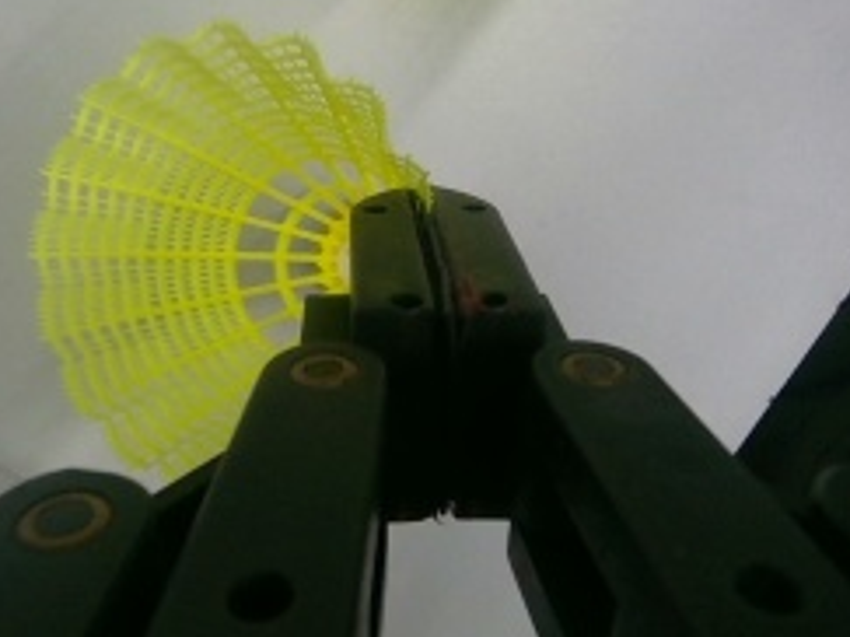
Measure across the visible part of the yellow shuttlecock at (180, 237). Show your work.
True span ≈ 7.8 cm
Edge pixels: (68, 376), (319, 67)
Apparent span = √((319 − 68)² + (376 − 67)²) = 398 px
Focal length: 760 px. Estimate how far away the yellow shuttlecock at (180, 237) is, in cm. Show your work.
Depth = focal length × true span / apparent span = 760 × 7.8 / 398 = 14.9 cm
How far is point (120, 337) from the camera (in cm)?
14.8
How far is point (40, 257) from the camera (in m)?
0.15
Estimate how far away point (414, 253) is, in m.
0.10
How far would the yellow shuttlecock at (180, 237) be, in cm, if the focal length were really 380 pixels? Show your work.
Depth = focal length × true span / apparent span = 380 × 7.8 / 398 = 7.4 cm
